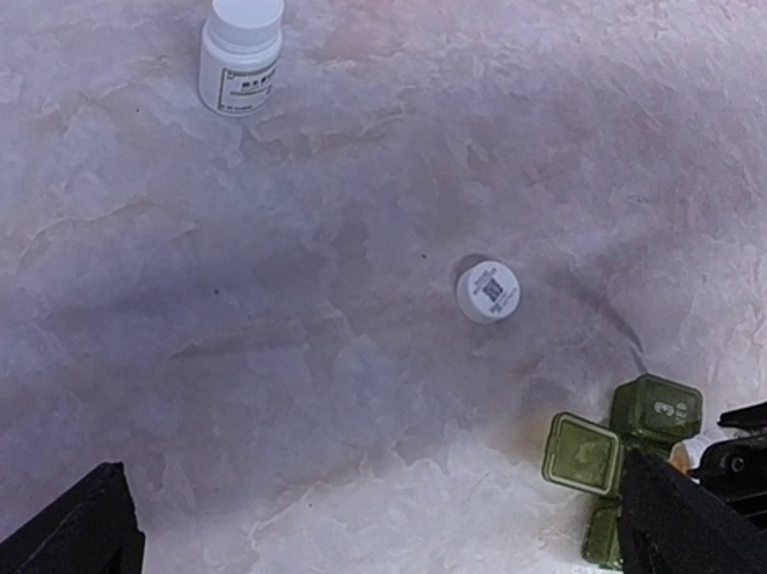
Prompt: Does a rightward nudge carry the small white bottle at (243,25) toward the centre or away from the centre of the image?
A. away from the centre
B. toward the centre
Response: B

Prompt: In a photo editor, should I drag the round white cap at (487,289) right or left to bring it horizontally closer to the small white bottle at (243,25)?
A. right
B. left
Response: B

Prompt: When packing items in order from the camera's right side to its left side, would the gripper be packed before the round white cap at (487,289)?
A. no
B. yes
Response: A

